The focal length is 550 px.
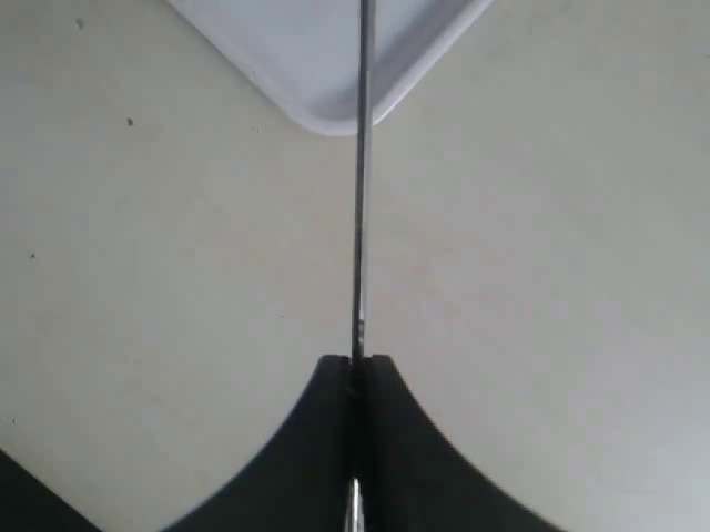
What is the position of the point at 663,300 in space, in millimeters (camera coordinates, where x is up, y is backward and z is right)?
(-27, -262, 148)

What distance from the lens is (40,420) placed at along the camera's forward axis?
274 mm

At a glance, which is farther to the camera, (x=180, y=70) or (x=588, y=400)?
(x=588, y=400)

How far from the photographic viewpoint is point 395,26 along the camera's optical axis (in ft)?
0.796

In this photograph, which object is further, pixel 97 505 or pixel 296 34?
pixel 97 505

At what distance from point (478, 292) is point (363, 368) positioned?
0.537 feet

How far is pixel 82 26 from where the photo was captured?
0.244m

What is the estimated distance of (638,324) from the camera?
0.867 feet

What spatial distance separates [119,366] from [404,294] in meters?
0.144

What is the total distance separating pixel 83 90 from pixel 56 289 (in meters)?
0.095

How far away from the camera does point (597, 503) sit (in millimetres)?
278

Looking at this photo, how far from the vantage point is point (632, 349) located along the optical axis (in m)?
0.266

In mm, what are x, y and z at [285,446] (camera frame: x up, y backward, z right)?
(-30, -80, -10)

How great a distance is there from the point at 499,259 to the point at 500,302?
21 mm

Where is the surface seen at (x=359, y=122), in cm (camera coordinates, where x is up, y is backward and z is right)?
(5.5, -24.7, 0.3)

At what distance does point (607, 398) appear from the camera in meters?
0.270

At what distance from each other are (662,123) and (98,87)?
10.06 inches

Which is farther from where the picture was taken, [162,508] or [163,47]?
[162,508]

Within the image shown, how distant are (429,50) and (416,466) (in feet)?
0.653

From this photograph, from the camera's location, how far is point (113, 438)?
0.902 feet

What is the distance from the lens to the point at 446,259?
0.260m
